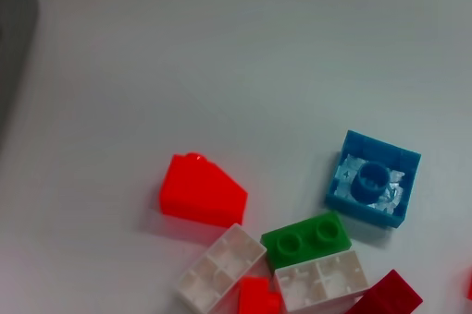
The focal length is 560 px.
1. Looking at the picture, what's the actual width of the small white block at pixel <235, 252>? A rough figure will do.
approximately 15 millimeters
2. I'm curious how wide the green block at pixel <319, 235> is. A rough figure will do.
approximately 14 millimeters
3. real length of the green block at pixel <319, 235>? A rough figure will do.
approximately 29 millimeters
